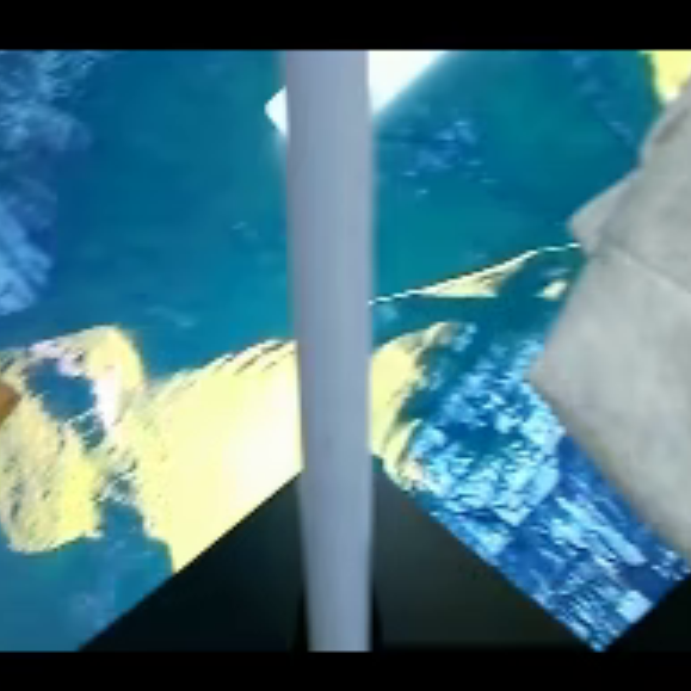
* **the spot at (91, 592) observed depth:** 0.388 meters
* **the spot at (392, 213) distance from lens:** 0.453 meters
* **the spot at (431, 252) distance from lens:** 0.449 meters
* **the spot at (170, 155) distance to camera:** 0.413 meters
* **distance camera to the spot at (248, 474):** 0.394 meters
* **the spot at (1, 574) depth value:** 0.391 meters
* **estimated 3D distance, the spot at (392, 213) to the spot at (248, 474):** 0.157 meters
